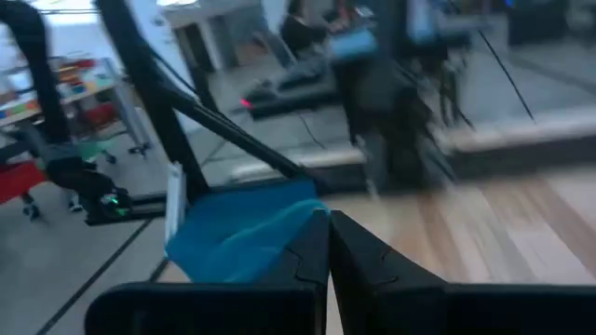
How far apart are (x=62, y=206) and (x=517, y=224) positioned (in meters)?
3.759

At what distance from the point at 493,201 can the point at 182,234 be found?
16.22 inches

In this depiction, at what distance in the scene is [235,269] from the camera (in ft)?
1.203

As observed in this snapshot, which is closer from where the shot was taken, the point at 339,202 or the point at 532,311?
the point at 532,311

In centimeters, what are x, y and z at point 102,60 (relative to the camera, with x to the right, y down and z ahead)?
(-240.4, -133.8, 366.4)

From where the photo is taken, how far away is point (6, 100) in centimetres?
264.8

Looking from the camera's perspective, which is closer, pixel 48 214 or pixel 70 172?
pixel 70 172

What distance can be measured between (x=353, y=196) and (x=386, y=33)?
9.48 inches

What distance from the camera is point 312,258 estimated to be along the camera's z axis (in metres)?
0.069

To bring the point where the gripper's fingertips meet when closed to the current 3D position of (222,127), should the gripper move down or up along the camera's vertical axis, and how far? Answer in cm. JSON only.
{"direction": "up", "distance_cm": 8.2}

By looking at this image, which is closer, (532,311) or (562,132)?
(532,311)

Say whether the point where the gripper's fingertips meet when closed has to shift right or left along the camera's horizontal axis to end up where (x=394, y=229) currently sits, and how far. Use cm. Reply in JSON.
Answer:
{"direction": "right", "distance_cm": 11.4}

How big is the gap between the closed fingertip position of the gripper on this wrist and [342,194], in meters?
0.394

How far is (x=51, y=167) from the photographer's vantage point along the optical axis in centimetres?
54.9

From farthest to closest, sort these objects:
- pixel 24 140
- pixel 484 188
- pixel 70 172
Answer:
pixel 24 140 → pixel 70 172 → pixel 484 188

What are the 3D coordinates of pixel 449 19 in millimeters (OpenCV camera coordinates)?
(469, -469, 936)

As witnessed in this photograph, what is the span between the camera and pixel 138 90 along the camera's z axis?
0.454 meters

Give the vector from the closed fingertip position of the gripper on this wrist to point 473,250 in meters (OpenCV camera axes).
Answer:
(0.183, 0.072, 0.223)

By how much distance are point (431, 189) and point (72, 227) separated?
302.8 cm

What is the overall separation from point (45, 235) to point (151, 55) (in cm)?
293.1

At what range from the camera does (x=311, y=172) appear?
482 millimetres

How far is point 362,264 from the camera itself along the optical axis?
0.067 meters

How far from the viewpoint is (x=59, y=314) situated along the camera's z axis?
64.46 inches

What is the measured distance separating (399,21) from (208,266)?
39.0 centimetres

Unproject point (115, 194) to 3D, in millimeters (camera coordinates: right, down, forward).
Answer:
(-386, 54, 629)

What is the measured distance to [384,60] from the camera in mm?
404

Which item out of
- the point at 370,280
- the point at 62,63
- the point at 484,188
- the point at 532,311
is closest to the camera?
the point at 532,311
